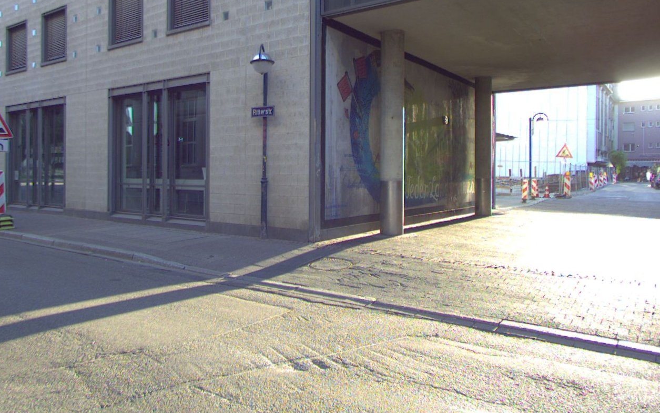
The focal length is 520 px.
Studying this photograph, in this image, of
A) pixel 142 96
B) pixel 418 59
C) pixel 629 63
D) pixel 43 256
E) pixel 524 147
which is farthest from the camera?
pixel 524 147

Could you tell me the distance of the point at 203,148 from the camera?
11.8m

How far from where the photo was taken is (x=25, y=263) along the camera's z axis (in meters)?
7.84

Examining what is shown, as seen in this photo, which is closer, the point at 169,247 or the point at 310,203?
the point at 169,247

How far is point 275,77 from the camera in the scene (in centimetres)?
1019

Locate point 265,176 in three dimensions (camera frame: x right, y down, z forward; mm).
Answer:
(-1283, -574, 10284)

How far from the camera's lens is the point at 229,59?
10.8m

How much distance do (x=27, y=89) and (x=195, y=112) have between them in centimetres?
568

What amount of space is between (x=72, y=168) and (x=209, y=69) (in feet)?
19.5

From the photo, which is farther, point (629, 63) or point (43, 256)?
point (629, 63)

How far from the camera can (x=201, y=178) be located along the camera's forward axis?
1218 cm

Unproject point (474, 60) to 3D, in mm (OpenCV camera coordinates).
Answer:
(3986, -3907, 14841)

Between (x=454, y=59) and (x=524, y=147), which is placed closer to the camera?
(x=454, y=59)

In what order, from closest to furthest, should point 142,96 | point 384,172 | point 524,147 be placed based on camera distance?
1. point 384,172
2. point 142,96
3. point 524,147

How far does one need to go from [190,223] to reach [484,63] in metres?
9.41

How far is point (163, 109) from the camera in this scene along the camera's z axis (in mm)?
14686

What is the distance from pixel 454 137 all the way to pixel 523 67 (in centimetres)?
277

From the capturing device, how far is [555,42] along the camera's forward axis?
1290 centimetres

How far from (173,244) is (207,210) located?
6.91 feet

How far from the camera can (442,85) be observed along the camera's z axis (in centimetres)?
1531

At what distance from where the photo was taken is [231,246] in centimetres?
937

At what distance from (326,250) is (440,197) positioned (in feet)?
23.7

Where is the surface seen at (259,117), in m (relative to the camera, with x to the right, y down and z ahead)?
(-1.44, -1.74, 10.48)
